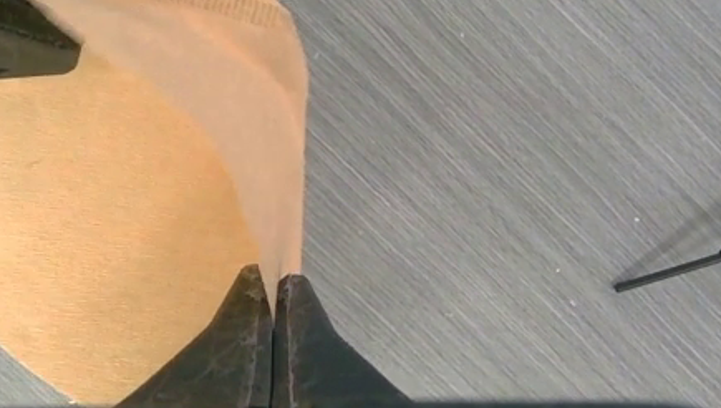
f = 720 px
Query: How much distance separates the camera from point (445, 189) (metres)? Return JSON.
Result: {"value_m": 0.440}
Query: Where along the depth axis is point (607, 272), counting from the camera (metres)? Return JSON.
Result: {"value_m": 0.455}
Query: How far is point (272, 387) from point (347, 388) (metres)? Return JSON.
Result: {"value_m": 0.009}
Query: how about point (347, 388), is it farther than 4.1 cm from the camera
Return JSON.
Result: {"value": true}
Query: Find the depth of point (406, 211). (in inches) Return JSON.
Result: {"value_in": 17.2}
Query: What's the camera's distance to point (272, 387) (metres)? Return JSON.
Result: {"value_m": 0.087}
